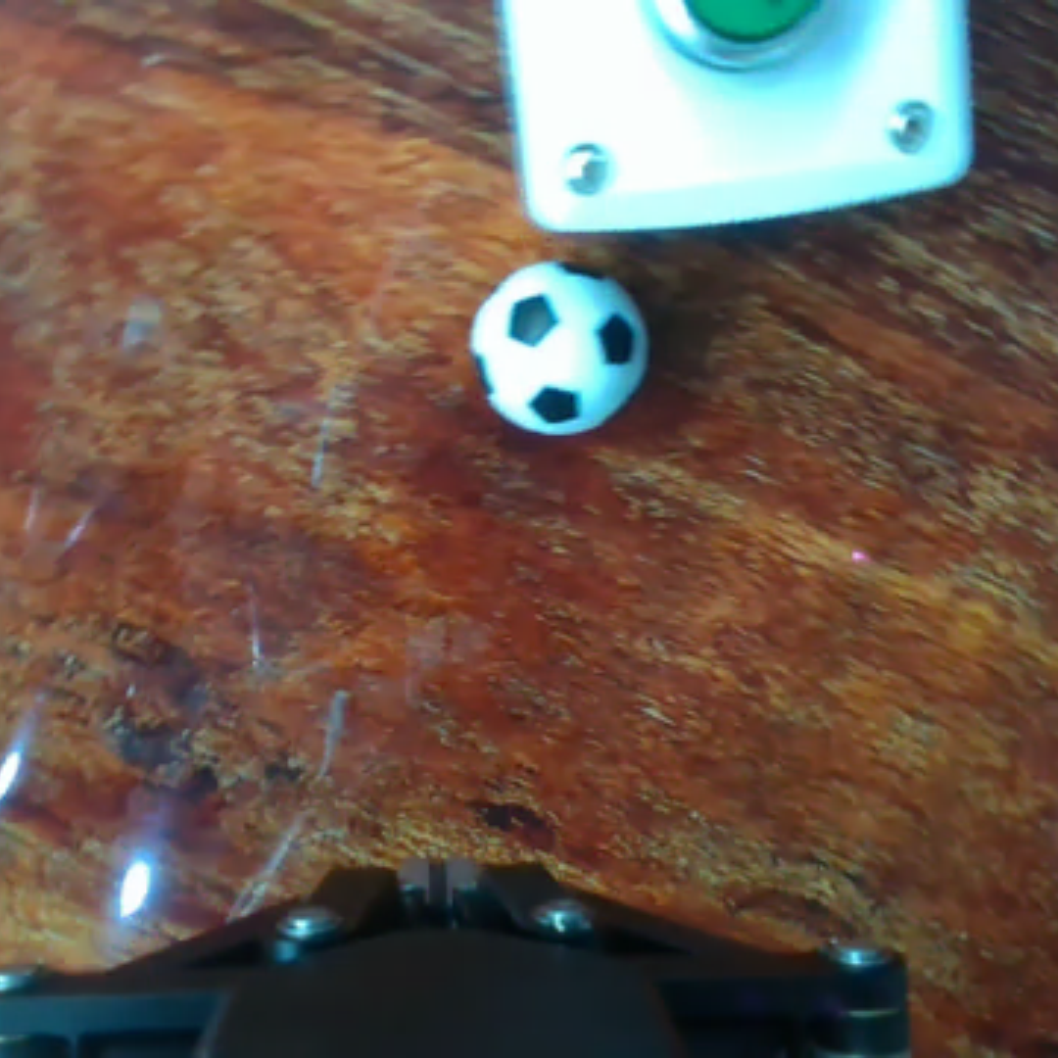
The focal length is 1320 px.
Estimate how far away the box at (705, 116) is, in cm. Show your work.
Actual size ≈ 7.3 cm
Endpoints: (512, 116), (971, 116)
Size in pixels = 971 - 512 = 459 px
Depth = focal length × actual size / size in pixels = 1320 × 7.3 / 459 = 21.0 cm
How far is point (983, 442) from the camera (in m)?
0.30
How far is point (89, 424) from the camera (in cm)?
29.8
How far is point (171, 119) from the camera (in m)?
0.28
